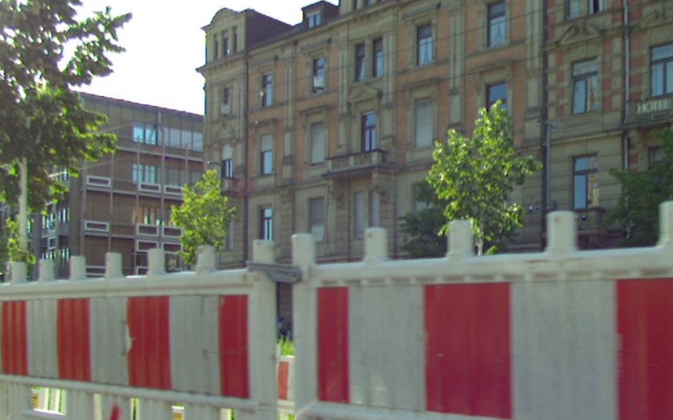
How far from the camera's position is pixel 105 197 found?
7.92 ft

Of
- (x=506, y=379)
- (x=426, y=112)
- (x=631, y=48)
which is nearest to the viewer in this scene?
(x=631, y=48)

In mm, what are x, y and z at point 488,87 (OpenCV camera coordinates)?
(290, -226, 1509)

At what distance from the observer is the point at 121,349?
2558 cm

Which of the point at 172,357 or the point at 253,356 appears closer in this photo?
the point at 253,356

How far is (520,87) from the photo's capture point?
1488 mm

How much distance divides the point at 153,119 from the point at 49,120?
8214 mm

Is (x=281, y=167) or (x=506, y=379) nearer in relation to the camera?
(x=506, y=379)

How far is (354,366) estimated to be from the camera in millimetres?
16110

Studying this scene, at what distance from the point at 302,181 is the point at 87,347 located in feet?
61.0

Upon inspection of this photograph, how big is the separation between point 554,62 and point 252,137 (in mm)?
44550

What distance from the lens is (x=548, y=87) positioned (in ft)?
4.71

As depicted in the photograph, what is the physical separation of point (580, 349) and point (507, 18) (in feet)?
101

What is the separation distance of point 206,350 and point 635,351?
43.2ft

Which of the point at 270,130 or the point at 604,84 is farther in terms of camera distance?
the point at 270,130

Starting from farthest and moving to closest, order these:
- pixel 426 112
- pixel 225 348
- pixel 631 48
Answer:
pixel 225 348 → pixel 426 112 → pixel 631 48

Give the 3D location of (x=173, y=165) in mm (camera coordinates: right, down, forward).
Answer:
(-16146, -4227, 78850)

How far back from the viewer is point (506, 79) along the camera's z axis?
150 centimetres

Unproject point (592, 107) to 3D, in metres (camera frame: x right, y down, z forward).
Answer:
(0.44, -0.17, 1.36)

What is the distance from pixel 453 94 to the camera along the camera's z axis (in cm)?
156

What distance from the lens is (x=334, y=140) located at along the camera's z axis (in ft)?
135

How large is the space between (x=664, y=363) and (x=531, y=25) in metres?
23.5

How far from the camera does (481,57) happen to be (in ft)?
4.99
